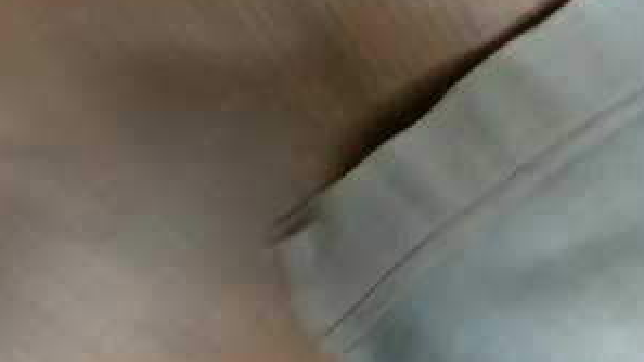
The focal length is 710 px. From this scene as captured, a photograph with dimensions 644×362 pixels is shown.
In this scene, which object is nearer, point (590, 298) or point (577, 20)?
point (577, 20)

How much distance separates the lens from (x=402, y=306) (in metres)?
0.212

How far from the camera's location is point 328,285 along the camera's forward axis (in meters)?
0.211

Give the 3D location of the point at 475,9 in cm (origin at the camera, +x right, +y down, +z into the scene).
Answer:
(3.9, -4.4, 18.7)

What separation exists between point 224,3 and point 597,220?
11.7 centimetres

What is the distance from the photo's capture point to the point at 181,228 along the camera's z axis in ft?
0.680

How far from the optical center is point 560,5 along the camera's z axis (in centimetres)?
18.6

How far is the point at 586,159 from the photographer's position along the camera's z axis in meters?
0.198

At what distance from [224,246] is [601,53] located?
0.114m

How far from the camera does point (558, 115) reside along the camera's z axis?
0.638 ft

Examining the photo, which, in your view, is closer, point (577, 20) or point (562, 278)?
point (577, 20)

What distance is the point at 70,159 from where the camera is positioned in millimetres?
202

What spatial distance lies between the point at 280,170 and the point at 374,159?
0.026 metres

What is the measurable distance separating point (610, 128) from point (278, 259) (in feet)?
0.315

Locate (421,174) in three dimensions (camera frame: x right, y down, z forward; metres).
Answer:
(0.027, -0.002, 0.200)

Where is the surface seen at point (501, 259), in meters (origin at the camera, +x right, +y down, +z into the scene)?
(0.049, 0.022, 0.207)

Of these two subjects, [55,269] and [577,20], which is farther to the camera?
[55,269]

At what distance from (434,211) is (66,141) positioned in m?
0.108

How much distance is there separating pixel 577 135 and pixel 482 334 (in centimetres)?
6.3

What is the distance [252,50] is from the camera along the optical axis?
0.191m

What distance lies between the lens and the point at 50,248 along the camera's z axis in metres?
0.211
